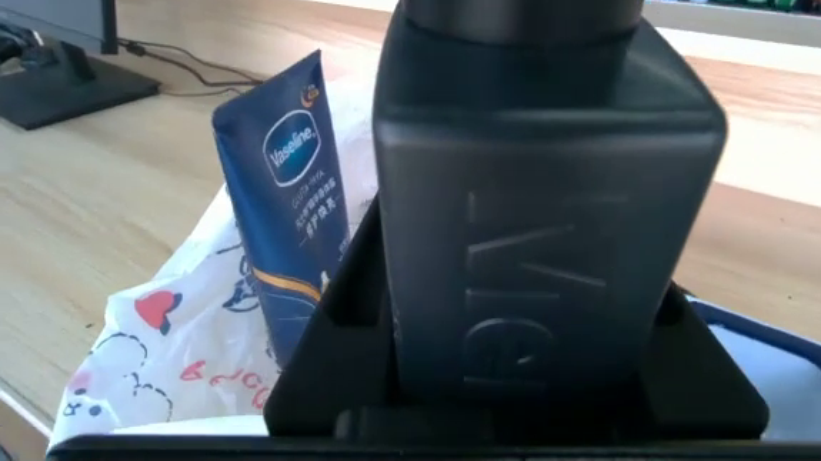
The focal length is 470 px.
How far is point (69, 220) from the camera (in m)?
0.40
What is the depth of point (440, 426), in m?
0.06
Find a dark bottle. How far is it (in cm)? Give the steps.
Location: (550, 123)
Edges: (379, 178), (710, 178)
Size in the image = 710 − 379 = 331 px
Real size ≈ 3.7 cm
Distance from the camera = focal length × real size ÷ size in the image = 470 × 3.7 ÷ 331 = 5.3 cm
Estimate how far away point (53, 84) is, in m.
0.64
